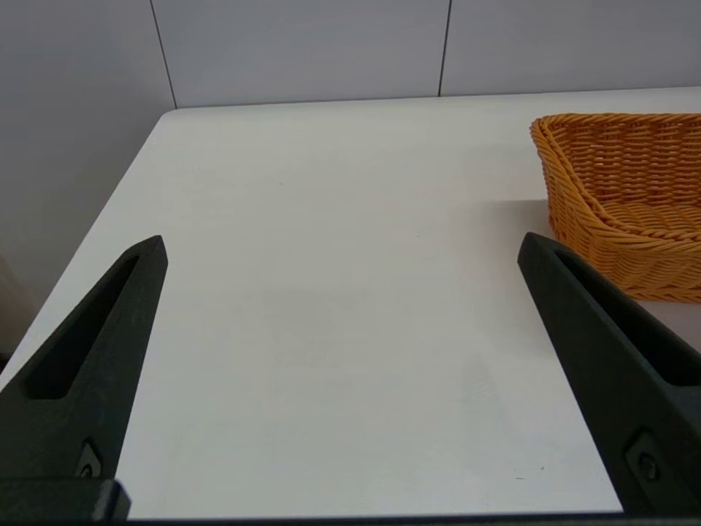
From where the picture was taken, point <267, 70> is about 0.658 m away.
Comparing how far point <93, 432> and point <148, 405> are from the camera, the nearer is point <93, 432>.
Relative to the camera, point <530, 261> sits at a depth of 0.126 m.
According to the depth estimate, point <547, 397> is 0.326 m from the camera.
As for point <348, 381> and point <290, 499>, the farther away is point <348, 381>.
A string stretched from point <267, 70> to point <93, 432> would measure 0.661 m.
